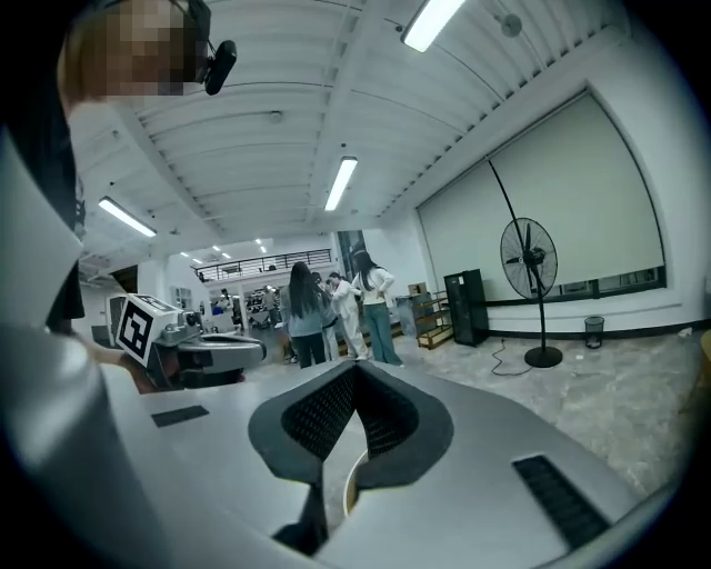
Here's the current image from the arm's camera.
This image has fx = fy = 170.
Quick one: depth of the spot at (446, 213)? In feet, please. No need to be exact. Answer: 9 feet.
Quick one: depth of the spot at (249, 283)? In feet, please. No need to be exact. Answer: 14 feet.
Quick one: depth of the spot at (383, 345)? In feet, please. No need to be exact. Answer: 6 feet.
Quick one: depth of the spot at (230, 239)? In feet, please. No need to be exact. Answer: 10 feet.
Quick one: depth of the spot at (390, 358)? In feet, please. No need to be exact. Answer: 6 feet.
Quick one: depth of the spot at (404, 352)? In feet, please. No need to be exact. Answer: 8 feet.
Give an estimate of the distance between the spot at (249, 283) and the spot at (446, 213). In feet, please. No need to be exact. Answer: 17 feet.
